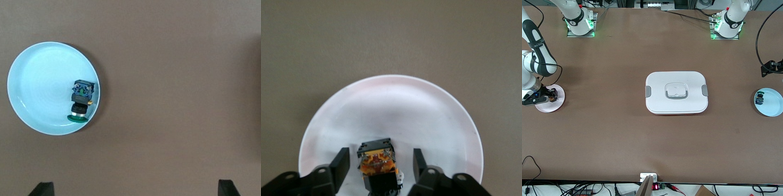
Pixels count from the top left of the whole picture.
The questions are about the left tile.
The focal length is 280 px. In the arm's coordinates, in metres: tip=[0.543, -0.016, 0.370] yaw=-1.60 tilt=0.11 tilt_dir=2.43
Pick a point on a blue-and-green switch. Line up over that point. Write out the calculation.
Blue-and-green switch: pixel (83, 98)
Spot straight below the gripper: (163, 79)
Error right in the picture ≈ -0.152 m
Error up in the picture ≈ -0.029 m
Picture right, in the arm's axes = (cos(yaw), sin(yaw)) = (cos(-1.60), sin(-1.60)) = (-0.029, -1.000)
Picture up, in the arm's axes = (-sin(yaw), cos(yaw)) = (1.000, -0.029)
Move = error right · picture right + error up · picture up = -0.152 · (-0.029, -1.000) + (-0.029) · (1.000, -0.029) = (-0.025, 0.153) m
New position = tip + move = (0.543, -0.016) + (-0.025, 0.153) = (0.518, 0.137) m
Distance to move = √((-0.025)² + 0.153²) = 0.155 m
Lined up before the move (within 0.02 m)? 0.155 ≥ 0.02, so no
